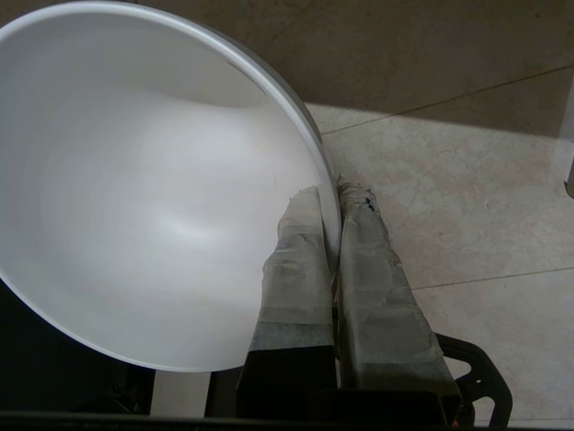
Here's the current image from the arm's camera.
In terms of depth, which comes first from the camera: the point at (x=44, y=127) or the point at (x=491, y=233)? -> point at (x=44, y=127)
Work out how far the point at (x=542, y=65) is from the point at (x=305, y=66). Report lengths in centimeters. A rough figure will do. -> 37
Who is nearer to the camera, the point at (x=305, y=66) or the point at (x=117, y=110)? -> point at (x=117, y=110)
